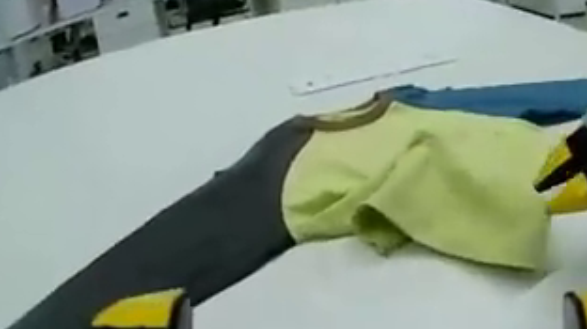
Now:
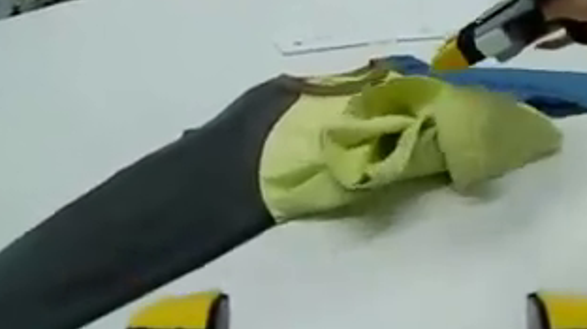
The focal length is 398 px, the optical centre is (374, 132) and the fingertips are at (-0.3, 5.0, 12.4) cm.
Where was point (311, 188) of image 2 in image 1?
[329, 213]
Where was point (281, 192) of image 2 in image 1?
[303, 218]
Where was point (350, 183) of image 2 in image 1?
[363, 205]
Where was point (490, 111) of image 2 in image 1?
[488, 129]
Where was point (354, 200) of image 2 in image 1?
[369, 220]
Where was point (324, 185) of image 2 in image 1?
[340, 209]
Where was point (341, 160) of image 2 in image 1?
[355, 186]
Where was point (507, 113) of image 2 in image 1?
[504, 130]
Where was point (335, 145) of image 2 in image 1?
[349, 173]
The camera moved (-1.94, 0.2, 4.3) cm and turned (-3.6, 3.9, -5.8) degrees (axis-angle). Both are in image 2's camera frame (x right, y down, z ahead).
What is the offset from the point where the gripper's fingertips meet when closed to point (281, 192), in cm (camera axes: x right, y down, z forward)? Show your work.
Same point in image 1: (303, 218)
Lens distortion: too large to triangulate
Depth ≈ 29.2 cm
Right of the camera ≈ -7.0 cm
Down from the camera ≈ 4.5 cm
From the fingertips = (right, down, depth) - fingertips = (-7.0, 4.5, 29.2) - (-0.3, 5.0, 12.4) = (-6.7, -0.5, 16.8) cm
Between the fingers? no
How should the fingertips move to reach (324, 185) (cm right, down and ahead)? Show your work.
Same point in image 1: (340, 209)
Lens distortion: small
Without the rotation = (340, 209) rotated by (3.6, -3.9, 5.8) degrees = (307, 179)
Disparity in x = 307 - 324 = -17 px
Pixels from centre = 307 - 374 = -67 px
Depth = (focal length · move right - pixels from centre · move ahead) / disparity = (398 · (-1.94) - (-67) · 4.3) / (-17) = (-772.12 - (-288.1)) / (-17) = -484.02 / (-17) = 28.5 cm
Right of the camera = (x - centre x) · depth / focal length = (324 - 374) · 28.5 / 398 = -3.6 cm
Down from the camera = (y - centre y) · depth / focal length = (185 - 132) · 28.5 / 398 = 3.8 cm
From the fingertips = (right, down, depth) - fingertips = (-3.6, 3.8, 28.5) - (-0.3, 5.0, 12.4) = (-3.3, -1.2, 16.1) cm
Between the fingers? no
